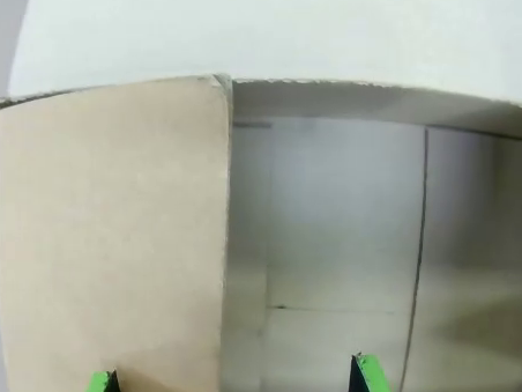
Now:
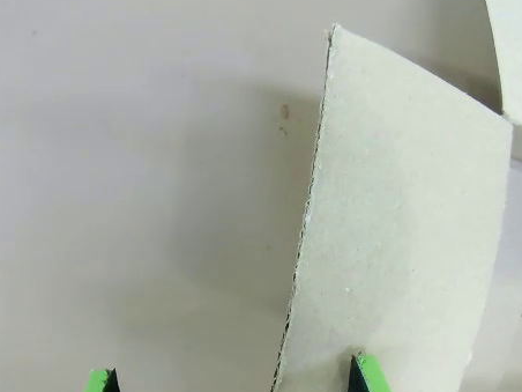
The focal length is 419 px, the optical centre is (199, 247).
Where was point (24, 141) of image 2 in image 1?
out of view
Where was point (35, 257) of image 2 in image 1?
out of view
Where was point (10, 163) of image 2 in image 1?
out of view
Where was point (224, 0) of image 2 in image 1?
out of view
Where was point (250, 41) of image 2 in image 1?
out of view
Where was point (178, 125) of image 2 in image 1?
out of view
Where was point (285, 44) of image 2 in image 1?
out of view
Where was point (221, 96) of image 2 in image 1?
out of view
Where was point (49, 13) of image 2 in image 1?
out of view
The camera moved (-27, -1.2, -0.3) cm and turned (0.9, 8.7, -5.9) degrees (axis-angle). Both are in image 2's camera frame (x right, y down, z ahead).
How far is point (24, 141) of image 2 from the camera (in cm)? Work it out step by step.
In image 1: out of view, so can't triangulate
Estimated depth ≈ 28.0 cm
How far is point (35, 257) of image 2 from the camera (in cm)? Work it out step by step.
In image 1: out of view, so can't triangulate
Estimated depth ≈ 29.2 cm
